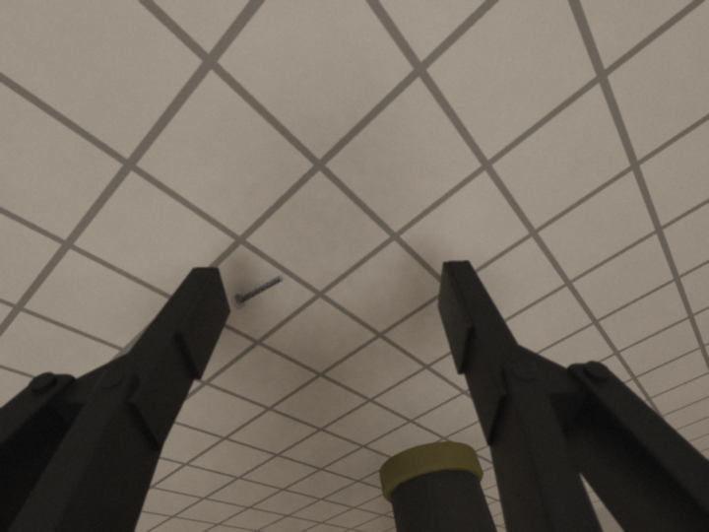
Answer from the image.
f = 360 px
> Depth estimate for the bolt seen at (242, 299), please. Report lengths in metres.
0.172 m
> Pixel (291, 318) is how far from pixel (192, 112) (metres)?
0.107 m
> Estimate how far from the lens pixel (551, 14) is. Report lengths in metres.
0.117 m
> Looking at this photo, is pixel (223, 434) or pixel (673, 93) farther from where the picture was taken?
pixel (223, 434)
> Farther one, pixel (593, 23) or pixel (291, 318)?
pixel (291, 318)
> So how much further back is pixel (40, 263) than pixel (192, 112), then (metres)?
0.029 m
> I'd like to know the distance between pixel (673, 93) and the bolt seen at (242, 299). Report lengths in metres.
0.195 m
